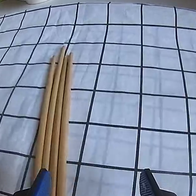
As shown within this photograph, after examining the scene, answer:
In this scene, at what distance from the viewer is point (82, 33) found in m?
0.265

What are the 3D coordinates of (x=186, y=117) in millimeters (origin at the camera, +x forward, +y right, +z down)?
(175, 84, 16)

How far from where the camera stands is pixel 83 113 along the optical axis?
0.188 m

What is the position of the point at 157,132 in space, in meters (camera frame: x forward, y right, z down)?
(0.169, 0.053, 0.029)

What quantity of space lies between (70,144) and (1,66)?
0.156 metres

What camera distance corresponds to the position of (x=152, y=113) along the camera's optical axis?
0.181 metres

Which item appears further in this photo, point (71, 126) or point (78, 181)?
point (71, 126)

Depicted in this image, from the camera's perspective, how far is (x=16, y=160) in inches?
6.48

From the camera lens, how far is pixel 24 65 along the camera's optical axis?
9.45 inches

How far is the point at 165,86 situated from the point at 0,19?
0.301 meters

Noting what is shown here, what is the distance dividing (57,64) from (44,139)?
0.320ft

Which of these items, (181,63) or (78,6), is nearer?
(181,63)

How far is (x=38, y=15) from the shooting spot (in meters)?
0.294

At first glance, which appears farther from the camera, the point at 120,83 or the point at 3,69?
the point at 3,69

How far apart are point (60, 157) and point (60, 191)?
29 mm

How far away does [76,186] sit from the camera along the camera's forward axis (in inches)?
5.77

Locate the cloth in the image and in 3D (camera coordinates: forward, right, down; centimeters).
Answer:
(105, 145), at (16.7, 0.6, 4.0)

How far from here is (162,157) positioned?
0.508ft
